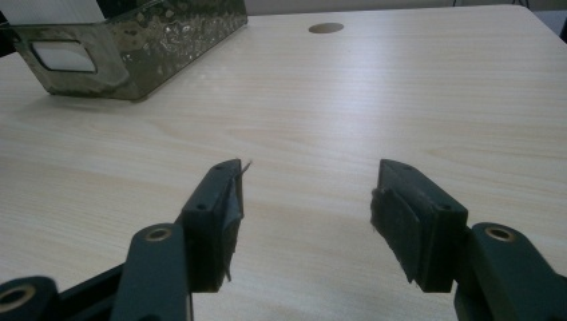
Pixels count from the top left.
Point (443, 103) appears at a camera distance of 275mm.
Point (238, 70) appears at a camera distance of 403mm.
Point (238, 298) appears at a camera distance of 153mm.
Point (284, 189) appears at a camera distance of 212mm.
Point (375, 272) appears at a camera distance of 156mm.
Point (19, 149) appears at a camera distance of 306mm.
